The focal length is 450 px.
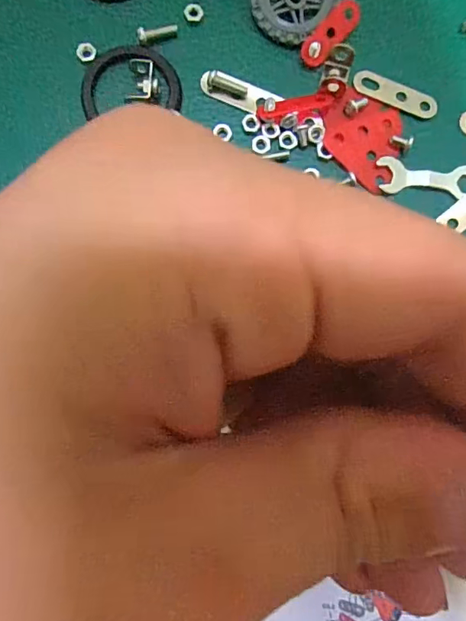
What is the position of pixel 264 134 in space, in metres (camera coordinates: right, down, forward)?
(0.012, -0.067, 0.173)

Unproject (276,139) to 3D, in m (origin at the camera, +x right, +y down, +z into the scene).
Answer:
(0.017, -0.065, 0.173)

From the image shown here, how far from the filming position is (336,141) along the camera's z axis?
17.3 cm

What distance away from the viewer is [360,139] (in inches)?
6.86

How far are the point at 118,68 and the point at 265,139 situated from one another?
62 millimetres

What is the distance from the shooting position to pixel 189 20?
17.5 centimetres

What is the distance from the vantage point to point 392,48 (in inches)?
7.08

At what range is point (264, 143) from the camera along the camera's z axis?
173 mm

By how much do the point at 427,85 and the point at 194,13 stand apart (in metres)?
0.095

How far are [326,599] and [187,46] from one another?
21.4 centimetres

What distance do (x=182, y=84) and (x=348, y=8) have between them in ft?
0.228

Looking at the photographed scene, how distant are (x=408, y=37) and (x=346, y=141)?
5.2cm

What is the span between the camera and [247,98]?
0.174 m

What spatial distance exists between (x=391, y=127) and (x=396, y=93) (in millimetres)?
14

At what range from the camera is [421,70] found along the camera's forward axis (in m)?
0.180

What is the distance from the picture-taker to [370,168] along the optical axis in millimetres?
174

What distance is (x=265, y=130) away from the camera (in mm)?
173

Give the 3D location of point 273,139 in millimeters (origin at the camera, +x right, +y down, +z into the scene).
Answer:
(15, -65, 173)
